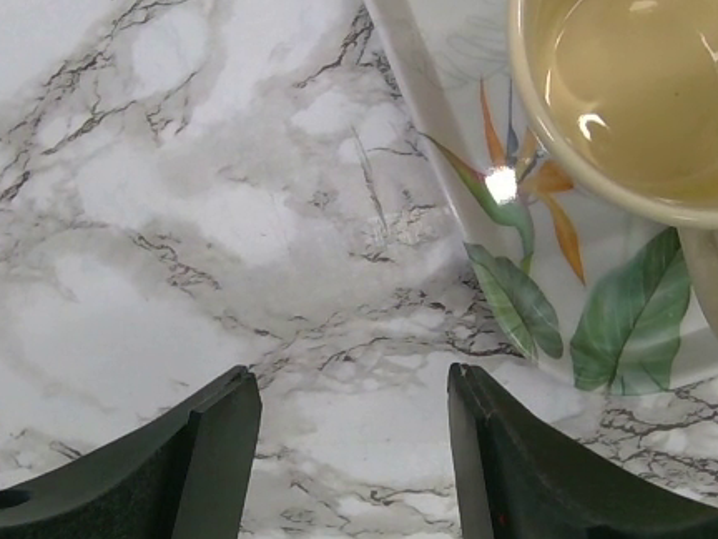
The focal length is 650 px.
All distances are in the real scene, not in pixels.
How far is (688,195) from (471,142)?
7.1cm

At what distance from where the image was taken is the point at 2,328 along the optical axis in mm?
289

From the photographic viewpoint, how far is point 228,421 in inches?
4.68

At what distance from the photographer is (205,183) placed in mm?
256

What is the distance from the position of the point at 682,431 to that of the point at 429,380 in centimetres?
9.0

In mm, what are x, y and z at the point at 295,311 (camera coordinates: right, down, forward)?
(-24, 16, 252)

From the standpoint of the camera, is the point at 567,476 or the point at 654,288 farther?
the point at 654,288

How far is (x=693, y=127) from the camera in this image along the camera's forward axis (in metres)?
0.20

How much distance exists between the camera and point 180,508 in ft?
0.29

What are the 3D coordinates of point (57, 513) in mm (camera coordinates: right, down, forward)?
(-31, 25, 67)

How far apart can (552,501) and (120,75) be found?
24.4 centimetres

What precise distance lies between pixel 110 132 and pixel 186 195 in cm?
4.1

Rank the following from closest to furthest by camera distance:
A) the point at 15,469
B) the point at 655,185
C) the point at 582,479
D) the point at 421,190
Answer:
the point at 582,479 < the point at 655,185 < the point at 421,190 < the point at 15,469

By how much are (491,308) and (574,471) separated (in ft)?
0.44

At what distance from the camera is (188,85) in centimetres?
25.4

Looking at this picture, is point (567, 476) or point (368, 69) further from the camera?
point (368, 69)

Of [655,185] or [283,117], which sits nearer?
[655,185]

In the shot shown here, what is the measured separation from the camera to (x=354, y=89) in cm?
23.7

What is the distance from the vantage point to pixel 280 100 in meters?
0.24

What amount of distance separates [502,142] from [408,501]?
0.14 metres

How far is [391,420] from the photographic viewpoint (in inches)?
9.72

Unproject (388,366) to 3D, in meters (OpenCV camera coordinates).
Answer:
(0.011, 0.037, 0.245)

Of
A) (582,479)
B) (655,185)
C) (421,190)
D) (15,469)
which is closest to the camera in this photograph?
(582,479)
